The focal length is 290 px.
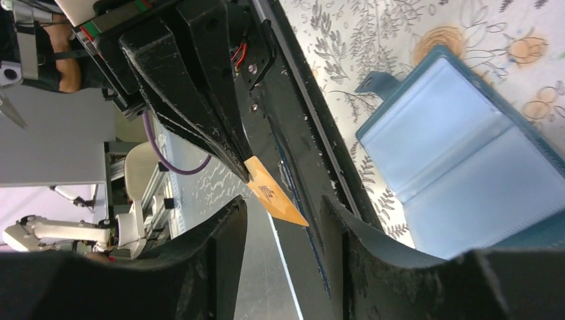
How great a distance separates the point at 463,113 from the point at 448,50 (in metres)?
0.05

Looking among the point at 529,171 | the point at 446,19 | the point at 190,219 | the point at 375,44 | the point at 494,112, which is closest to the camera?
the point at 529,171

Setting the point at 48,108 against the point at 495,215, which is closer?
the point at 495,215

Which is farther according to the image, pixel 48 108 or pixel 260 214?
pixel 48 108

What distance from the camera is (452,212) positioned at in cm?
18.3

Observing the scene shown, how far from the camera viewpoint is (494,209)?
6.36 inches

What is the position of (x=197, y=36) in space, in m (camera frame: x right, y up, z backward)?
(-0.043, 0.062, -0.140)

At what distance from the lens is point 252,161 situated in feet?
0.65

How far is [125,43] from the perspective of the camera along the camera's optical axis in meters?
0.12

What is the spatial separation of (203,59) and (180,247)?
10.8 centimetres

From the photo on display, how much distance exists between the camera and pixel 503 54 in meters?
0.19

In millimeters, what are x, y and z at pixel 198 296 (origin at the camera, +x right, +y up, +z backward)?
(-20, -31, -67)

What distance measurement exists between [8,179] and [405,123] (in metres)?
2.39

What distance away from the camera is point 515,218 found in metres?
0.15

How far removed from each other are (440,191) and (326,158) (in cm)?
13.9

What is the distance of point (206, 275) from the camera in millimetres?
73

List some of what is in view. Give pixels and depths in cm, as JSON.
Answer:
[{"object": "card", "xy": [274, 198], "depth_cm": 19.8}]

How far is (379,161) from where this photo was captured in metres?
0.25
